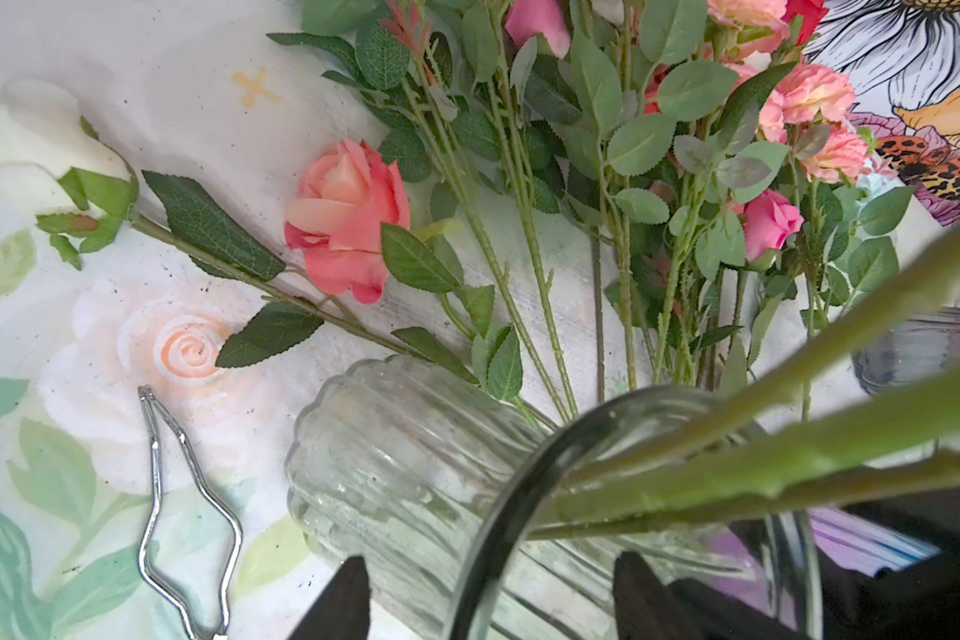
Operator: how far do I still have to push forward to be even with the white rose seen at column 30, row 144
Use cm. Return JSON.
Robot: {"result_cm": 12.6}
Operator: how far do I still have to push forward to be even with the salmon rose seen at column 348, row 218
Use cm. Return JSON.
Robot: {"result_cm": 15.8}
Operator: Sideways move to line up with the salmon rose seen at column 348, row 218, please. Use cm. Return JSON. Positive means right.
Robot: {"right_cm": -6.8}
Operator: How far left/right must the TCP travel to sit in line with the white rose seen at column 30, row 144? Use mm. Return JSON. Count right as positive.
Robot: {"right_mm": -171}
